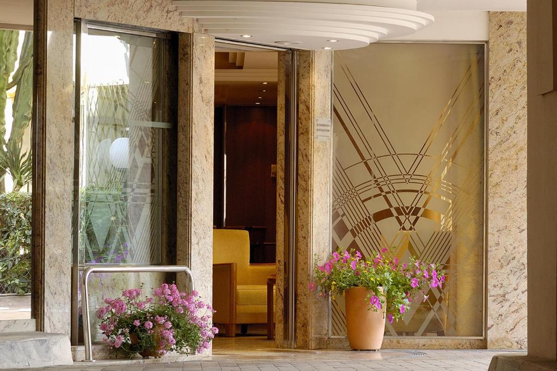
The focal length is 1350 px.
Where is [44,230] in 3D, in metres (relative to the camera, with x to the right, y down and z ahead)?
(-1.88, 0.36, 10.90)

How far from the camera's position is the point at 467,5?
43.9ft

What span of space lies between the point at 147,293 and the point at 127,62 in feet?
6.79

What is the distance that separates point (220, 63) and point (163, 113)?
23.5 feet

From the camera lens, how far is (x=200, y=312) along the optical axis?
40.1 feet

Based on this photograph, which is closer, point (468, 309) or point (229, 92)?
point (468, 309)

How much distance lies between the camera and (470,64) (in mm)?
14001

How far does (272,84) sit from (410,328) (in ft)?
24.7

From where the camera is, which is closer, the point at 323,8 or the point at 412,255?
the point at 323,8

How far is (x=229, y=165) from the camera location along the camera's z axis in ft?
78.3

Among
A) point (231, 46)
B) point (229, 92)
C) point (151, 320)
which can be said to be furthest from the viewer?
point (229, 92)

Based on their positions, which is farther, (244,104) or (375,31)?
(244,104)

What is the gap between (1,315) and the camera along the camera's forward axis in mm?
10860

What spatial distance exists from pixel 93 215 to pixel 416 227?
12.5ft

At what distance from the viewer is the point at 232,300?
15.8 metres

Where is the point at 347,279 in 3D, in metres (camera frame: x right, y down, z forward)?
(0.67, 0.91, 13.13)

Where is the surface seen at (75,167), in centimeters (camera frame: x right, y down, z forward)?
(-171, -16, 1139)

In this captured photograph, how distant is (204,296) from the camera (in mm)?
12283

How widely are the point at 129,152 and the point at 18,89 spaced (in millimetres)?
1174

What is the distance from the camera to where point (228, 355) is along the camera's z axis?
41.5 ft

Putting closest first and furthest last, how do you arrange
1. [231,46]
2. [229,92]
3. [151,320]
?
[151,320] < [231,46] < [229,92]

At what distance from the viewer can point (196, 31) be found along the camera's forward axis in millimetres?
12328

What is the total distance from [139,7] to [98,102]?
904mm
